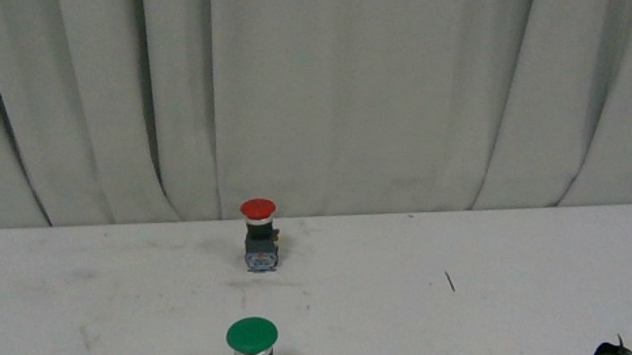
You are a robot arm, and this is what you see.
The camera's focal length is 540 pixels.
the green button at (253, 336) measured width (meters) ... 0.038
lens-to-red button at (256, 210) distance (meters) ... 0.585
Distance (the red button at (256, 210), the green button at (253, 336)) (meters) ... 0.214
